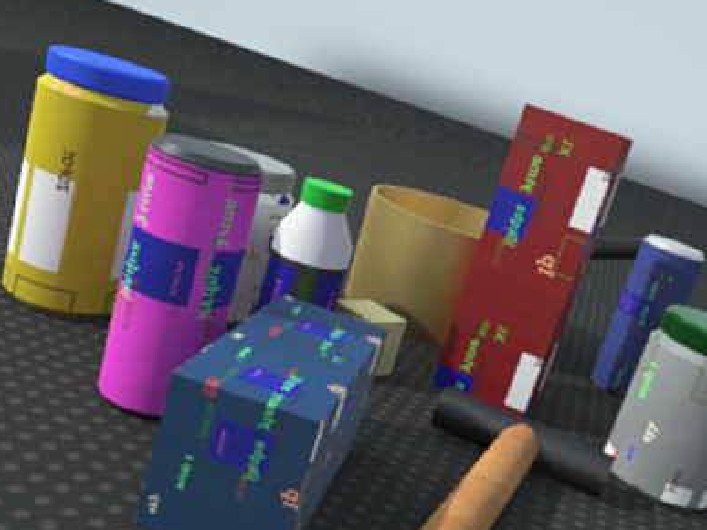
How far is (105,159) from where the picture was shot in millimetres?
493

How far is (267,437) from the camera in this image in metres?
0.317

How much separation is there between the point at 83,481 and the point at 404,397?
232 millimetres

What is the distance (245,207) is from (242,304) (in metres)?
0.177

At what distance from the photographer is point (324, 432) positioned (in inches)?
12.61

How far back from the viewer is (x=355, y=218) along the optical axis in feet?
3.553

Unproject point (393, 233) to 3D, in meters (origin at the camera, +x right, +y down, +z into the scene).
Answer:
(0.033, -0.025, 0.664)

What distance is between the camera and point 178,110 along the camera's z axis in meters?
1.568

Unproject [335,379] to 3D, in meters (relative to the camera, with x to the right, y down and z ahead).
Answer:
(-0.007, 0.049, 0.354)

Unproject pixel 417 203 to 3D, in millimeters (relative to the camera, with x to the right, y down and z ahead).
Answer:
(62, -58, 789)

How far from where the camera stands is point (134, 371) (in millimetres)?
413

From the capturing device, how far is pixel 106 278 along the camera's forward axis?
51.9 cm

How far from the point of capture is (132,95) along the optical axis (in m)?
0.491

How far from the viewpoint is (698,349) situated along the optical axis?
0.458 meters
